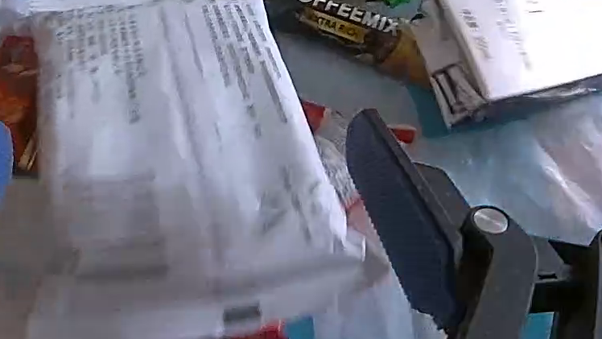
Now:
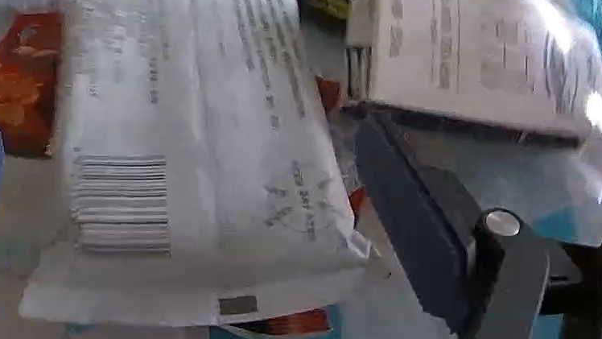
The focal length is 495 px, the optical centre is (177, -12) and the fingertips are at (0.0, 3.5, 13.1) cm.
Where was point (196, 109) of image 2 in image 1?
[178, 125]
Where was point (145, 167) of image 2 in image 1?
[132, 182]
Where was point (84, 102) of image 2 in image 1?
[65, 124]
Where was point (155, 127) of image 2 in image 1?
[138, 144]
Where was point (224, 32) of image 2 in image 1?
[198, 49]
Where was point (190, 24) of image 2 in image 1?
[163, 42]
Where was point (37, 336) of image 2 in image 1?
out of view
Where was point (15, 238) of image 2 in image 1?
[2, 255]
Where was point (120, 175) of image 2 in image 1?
[108, 191]
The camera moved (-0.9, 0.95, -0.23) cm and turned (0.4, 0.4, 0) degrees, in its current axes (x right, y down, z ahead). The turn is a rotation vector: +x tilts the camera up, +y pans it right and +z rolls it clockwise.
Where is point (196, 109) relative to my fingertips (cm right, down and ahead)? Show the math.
Same point in image 1: (178, 125)
Lens distortion: too large to triangulate
Depth ≈ 14.4 cm
Right of the camera = (x - centre x) · depth / focal length = (196 - 177) · 14.4 / 495 = 0.6 cm
Down from the camera = (y - centre y) · depth / focal length = (109 - (-12)) · 14.4 / 495 = 3.5 cm
Offset = (right, down, depth) - fingertips = (0.6, 3.5, 14.4) - (0.0, 3.5, 13.1) = (0.6, 0.0, 1.3) cm
Would the fingertips close on that exact spot? maybe
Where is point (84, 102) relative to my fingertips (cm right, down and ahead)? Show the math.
Same point in image 1: (65, 124)
Lens distortion: too large to triangulate
Depth ≈ 14.5 cm
Right of the camera = (x - centre x) · depth / focal length = (84 - 177) · 14.5 / 495 = -2.7 cm
Down from the camera = (y - centre y) · depth / focal length = (102 - (-12)) · 14.5 / 495 = 3.3 cm
Offset = (right, down, depth) - fingertips = (-2.7, 3.3, 14.5) - (0.0, 3.5, 13.1) = (-2.7, -0.2, 1.4) cm
Would the fingertips close on that exact spot? maybe
